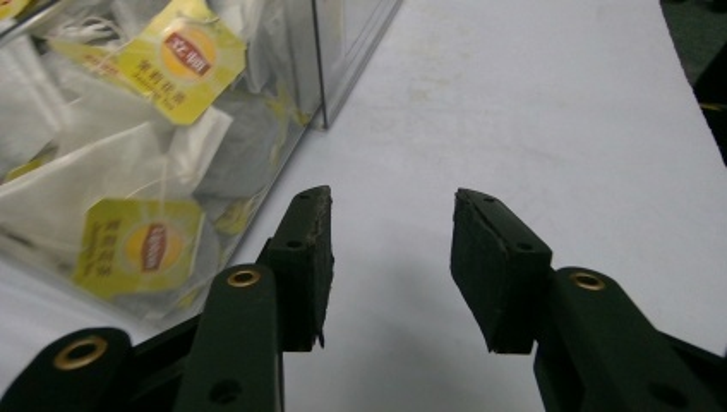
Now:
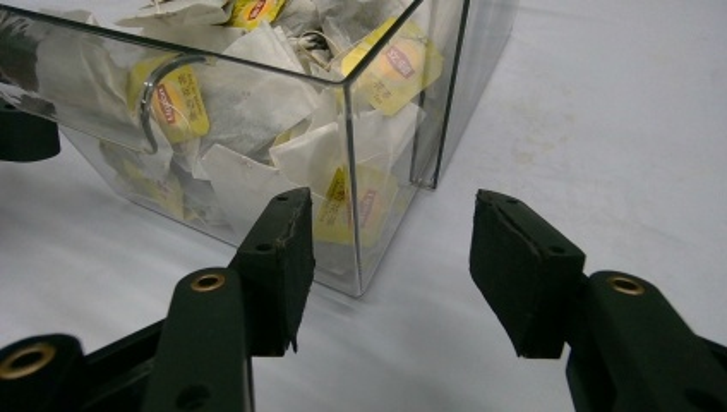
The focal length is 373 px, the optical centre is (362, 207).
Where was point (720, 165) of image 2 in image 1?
[598, 90]
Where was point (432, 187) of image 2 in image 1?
[325, 129]
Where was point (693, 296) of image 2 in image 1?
[565, 205]
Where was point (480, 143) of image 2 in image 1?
[377, 84]
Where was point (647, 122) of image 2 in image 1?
[537, 56]
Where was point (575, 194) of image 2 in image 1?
[465, 125]
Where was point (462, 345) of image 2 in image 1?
[346, 272]
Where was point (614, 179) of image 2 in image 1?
[503, 108]
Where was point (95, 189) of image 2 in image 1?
out of view
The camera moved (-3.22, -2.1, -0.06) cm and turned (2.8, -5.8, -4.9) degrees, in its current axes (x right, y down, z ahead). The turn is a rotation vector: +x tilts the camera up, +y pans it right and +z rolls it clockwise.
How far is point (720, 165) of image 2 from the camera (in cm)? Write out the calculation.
Match in image 1: (598, 90)
Lens distortion: small
Without the rotation = (598, 90) rotated by (-2.8, 5.8, 4.9) degrees = (660, 125)
Disparity in x = 660 − 720 = -60 px
Pixels from centre = 660 − 362 = 298 px
Depth = (focal length × move right − pixels from centre × move ahead) ÷ disparity = (373 × (-3.22) − 298 × (-0.06)) ÷ (-60) = (-1201.06 − (-17.88)) ÷ (-60) = -1183.18 ÷ (-60) = 19.7 cm
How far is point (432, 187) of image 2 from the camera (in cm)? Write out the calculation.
Match in image 1: (325, 129)
Lens distortion: small
Without the rotation = (325, 129) rotated by (-2.8, 5.8, 4.9) degrees = (369, 147)
Disparity in x = 369 − 432 = -63 px
Pixels from centre = 369 − 362 = 7 px
Depth = (focal length × move right − pixels from centre × move ahead) ÷ disparity = (373 × (-3.22) − 7 × (-0.06)) ÷ (-63) = (-1201.06 − (-0.42)) ÷ (-63) = -1200.64 ÷ (-63) = 19.1 cm
